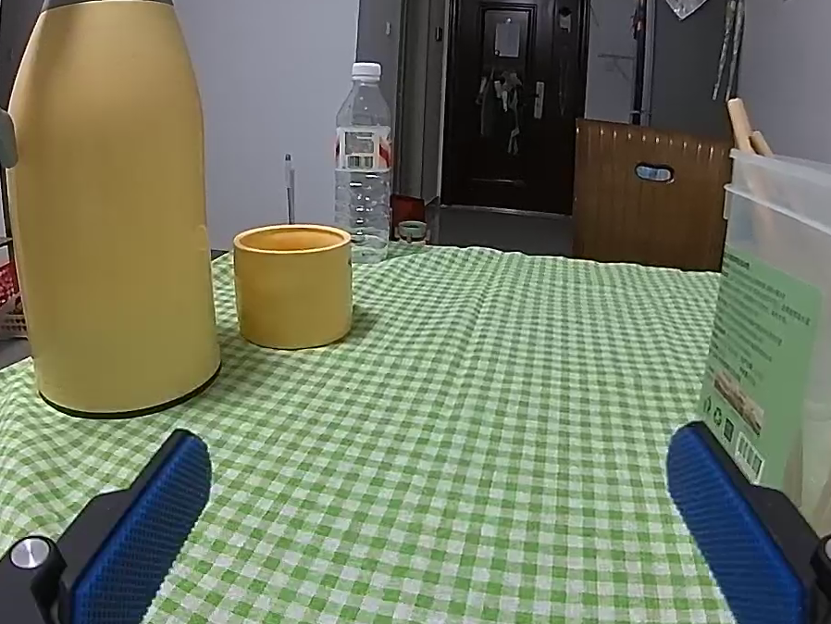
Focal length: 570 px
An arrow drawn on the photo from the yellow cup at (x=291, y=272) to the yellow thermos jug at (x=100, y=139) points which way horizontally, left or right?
left
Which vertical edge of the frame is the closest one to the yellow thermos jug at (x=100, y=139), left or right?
left
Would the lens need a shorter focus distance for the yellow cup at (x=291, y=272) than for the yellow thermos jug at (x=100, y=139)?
no
